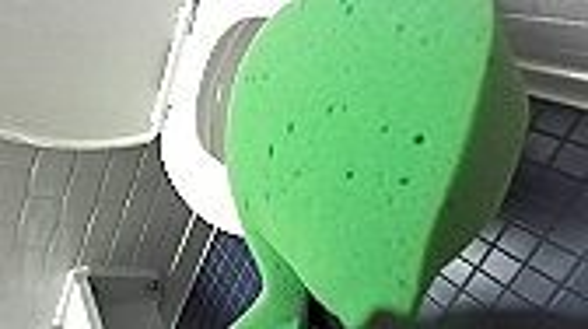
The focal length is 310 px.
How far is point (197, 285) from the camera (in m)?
1.193
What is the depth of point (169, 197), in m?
1.008
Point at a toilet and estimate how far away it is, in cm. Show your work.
Location: (110, 295)
Endpoints: (64, 297), (159, 297)
Size in pixels = 159 - 64 = 95 px
True size ≈ 29.8 cm
Distance from the camera = focal length × true size / size in pixels = 310 × 29.8 / 95 = 97.2 cm
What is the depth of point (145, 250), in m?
1.037
